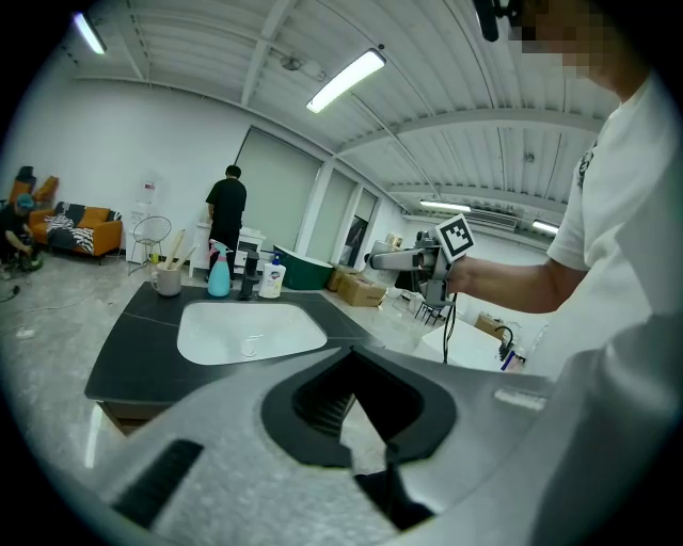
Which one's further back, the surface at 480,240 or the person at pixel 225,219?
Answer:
The surface at 480,240 is the more distant one.
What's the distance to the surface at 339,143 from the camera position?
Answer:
I'd estimate 2.7 m.
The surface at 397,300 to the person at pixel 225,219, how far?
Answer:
Around 4.3 m, point to point.
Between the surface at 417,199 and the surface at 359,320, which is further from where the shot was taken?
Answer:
The surface at 417,199 is farther.
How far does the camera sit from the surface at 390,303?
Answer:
Roughly 3.9 m from the viewpoint.
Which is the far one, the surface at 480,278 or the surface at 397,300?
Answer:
The surface at 397,300, I'd say.
